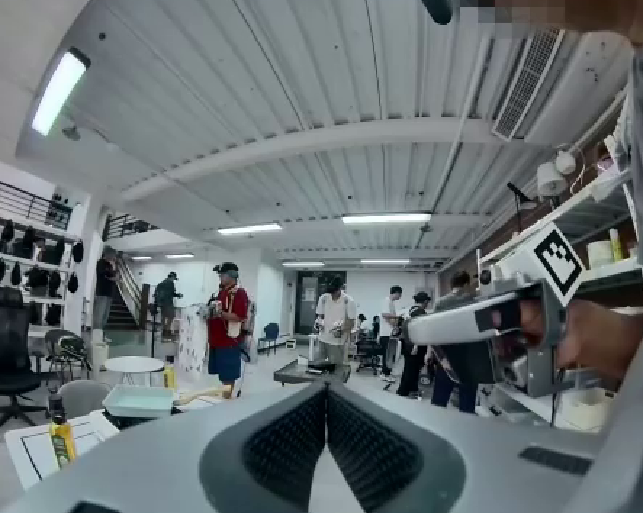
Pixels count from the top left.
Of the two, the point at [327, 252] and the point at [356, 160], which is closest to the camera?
The point at [356, 160].
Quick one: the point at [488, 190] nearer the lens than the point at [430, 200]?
Yep.
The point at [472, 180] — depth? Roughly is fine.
2.5 m.
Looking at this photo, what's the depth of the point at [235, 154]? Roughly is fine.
2.2 m.
